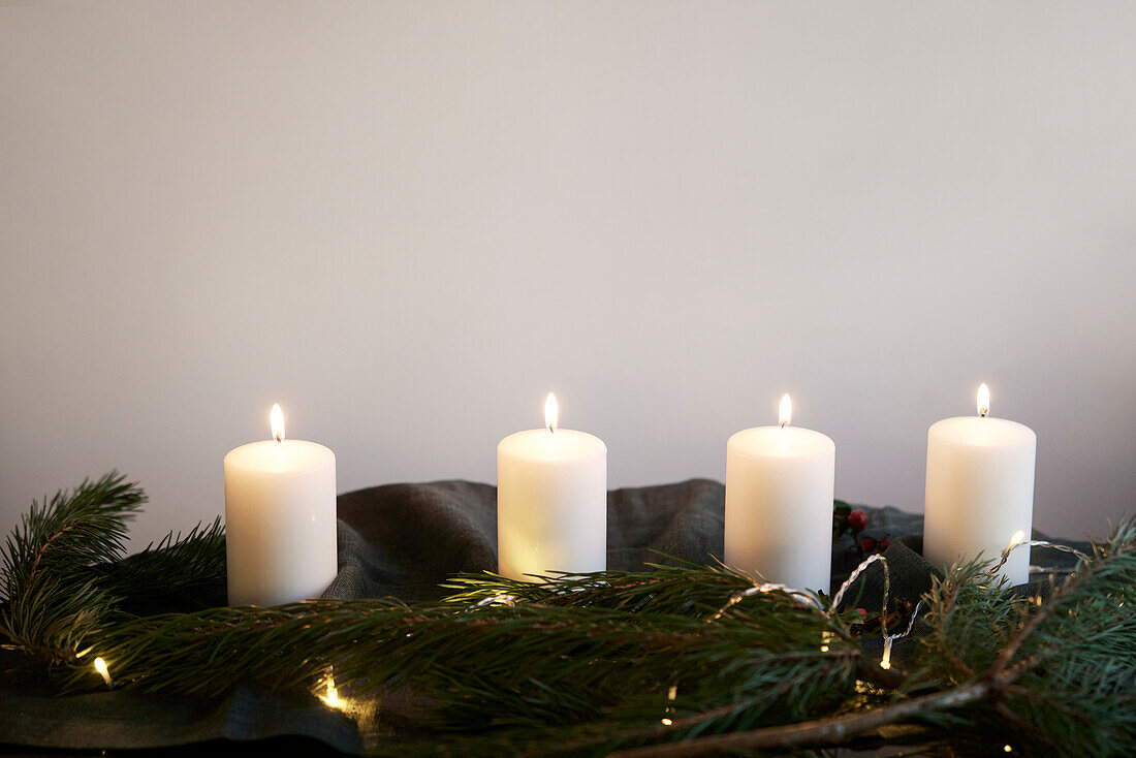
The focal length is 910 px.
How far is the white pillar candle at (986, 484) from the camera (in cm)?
71.6
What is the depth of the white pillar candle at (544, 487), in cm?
67.6
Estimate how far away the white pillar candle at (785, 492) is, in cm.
68.1
